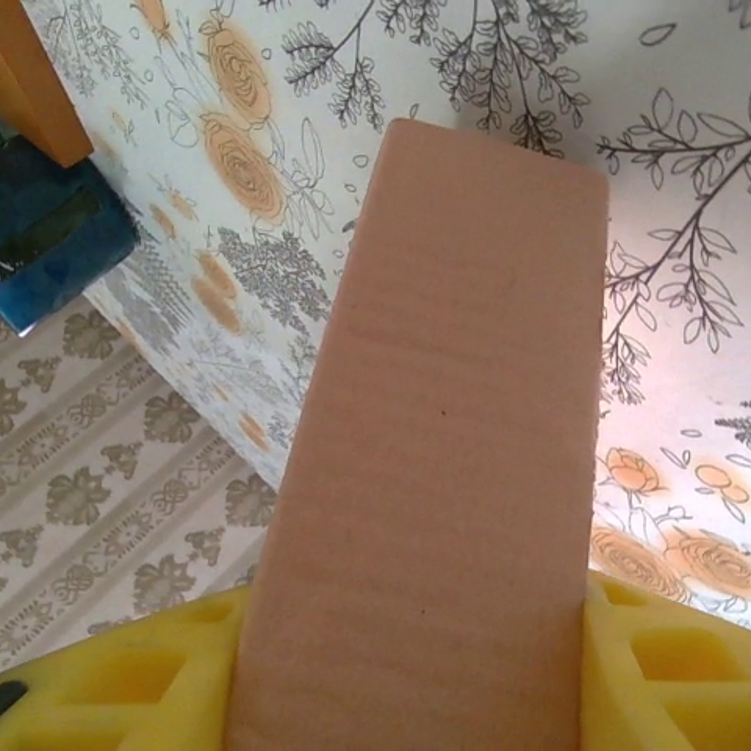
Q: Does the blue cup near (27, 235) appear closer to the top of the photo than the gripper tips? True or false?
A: True.
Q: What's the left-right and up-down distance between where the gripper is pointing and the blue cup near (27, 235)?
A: 17.9 centimetres left and 0.9 centimetres up in the end effector's frame.
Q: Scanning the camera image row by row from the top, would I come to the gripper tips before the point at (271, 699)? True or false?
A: True.
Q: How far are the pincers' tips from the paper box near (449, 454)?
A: Looks like 2.8 centimetres.
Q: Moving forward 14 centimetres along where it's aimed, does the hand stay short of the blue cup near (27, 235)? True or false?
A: True
